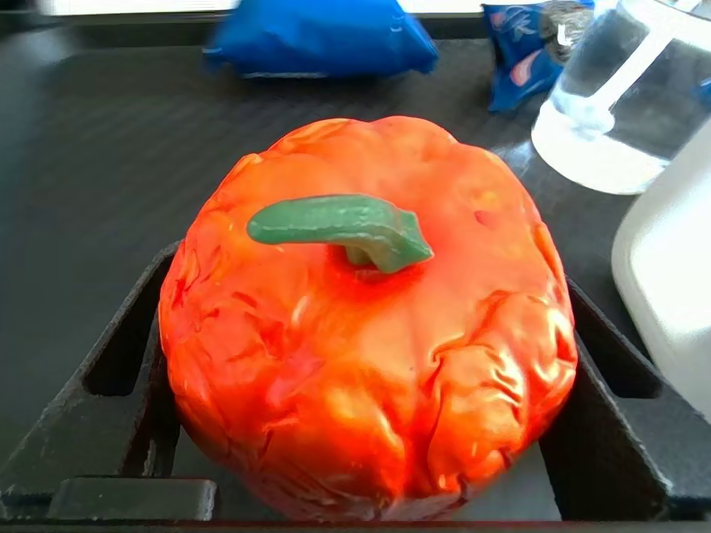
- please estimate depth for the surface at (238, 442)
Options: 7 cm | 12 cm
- 7 cm
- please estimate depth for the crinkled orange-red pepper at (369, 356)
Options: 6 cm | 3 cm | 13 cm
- 6 cm
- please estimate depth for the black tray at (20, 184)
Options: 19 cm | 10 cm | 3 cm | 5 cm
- 19 cm
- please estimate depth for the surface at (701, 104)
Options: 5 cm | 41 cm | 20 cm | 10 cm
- 20 cm
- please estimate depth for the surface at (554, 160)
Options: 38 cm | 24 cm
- 24 cm
